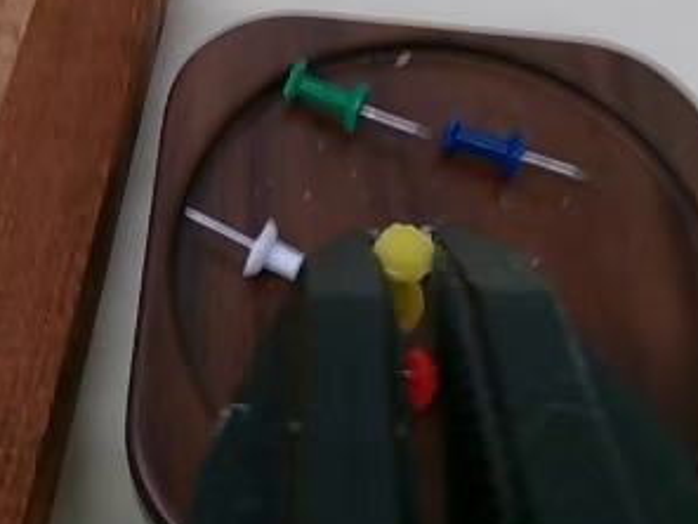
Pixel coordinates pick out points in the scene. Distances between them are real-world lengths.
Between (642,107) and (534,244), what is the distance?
0.035 m

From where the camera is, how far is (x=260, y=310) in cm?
13.2

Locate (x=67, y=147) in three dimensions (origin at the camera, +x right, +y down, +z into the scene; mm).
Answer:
(-41, -16, 131)

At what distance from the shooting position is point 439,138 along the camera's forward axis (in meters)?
0.151

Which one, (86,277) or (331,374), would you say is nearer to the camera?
(331,374)

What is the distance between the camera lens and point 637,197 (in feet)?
0.502

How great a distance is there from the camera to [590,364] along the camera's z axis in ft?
0.239

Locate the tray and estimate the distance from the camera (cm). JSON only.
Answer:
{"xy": [637, 260], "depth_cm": 14.8}

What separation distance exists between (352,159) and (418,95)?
18 millimetres

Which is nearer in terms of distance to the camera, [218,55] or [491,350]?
[491,350]

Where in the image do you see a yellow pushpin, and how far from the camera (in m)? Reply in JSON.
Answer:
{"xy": [406, 256], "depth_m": 0.094}

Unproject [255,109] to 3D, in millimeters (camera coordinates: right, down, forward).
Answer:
(-15, -24, 145)

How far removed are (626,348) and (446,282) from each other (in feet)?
0.217

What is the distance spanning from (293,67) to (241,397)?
0.086 metres

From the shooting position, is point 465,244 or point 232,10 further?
point 232,10

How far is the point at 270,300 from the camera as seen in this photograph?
0.435 ft

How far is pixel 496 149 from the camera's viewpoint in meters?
0.150

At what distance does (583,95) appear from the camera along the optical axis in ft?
0.524

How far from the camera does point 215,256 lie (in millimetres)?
133
